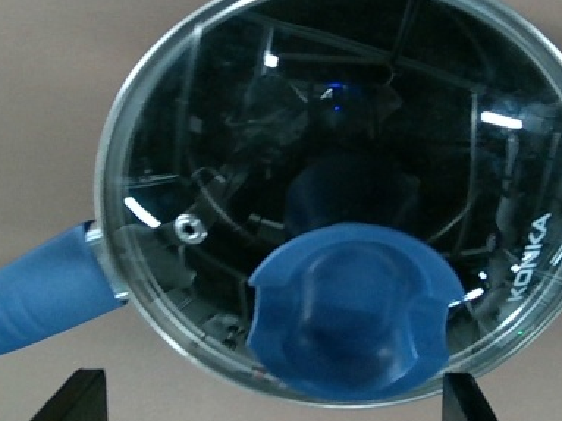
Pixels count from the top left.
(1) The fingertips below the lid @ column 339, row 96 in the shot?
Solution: yes
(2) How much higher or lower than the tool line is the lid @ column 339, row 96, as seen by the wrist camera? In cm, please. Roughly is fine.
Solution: up 8 cm
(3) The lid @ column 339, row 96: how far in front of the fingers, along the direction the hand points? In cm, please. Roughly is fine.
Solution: approximately 4 cm
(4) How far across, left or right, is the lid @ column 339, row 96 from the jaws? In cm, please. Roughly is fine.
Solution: right 2 cm
